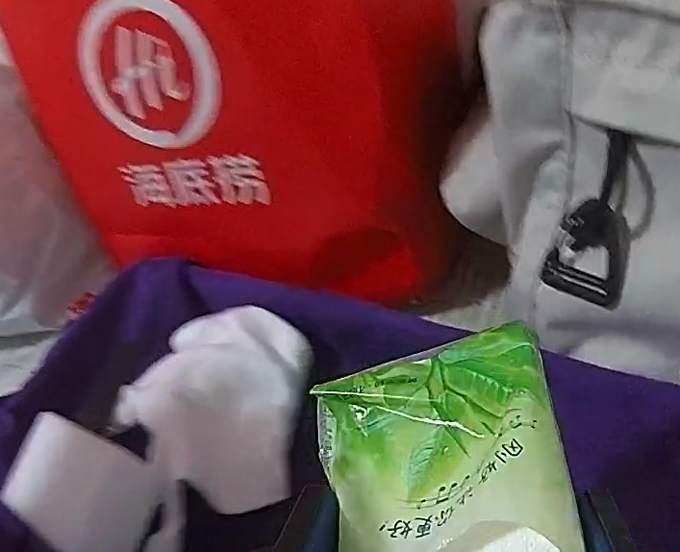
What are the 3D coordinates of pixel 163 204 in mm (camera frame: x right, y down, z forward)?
(-101, -42, 325)

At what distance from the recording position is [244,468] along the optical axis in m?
0.245

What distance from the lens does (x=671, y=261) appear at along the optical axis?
18.1 cm

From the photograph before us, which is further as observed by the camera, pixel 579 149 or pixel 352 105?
pixel 352 105

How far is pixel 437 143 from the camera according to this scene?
0.929ft

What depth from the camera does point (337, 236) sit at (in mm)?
290

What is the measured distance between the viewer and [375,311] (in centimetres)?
27.4

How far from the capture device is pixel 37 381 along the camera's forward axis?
1.004 feet

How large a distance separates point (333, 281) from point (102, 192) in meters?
0.159

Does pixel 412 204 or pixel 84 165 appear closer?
pixel 412 204

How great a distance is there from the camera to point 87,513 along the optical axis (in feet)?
0.677

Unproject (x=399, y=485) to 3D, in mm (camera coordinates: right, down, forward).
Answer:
(11, 41, 112)

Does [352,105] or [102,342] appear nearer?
[352,105]

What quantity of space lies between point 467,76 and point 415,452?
24.2 centimetres

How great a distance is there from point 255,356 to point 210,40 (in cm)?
14.7

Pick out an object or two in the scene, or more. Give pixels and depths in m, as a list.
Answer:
- green tissue pack [460, 524]: 0.100 m

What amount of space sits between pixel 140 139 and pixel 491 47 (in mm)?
184

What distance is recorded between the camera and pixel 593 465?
209 mm
